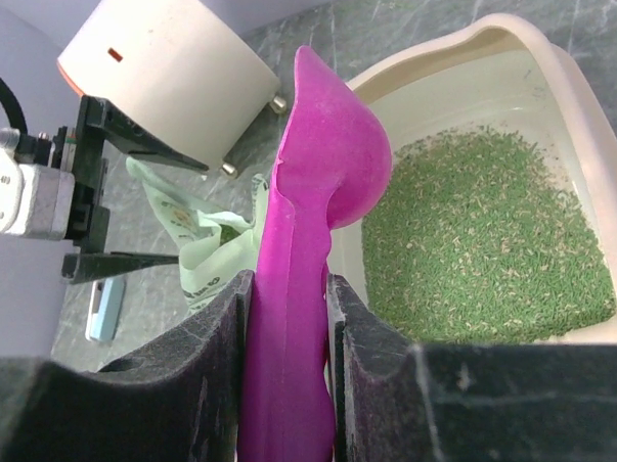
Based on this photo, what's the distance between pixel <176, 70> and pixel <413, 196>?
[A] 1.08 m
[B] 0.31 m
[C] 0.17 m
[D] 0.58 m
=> [B] 0.31 m
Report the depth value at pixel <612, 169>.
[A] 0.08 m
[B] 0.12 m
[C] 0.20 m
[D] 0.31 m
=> [D] 0.31 m
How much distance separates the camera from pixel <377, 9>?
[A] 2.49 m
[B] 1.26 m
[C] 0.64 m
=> [C] 0.64 m
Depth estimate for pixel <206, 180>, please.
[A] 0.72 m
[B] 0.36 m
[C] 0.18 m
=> [A] 0.72 m
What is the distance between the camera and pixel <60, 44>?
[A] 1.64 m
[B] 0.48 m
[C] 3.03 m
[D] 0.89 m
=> [D] 0.89 m
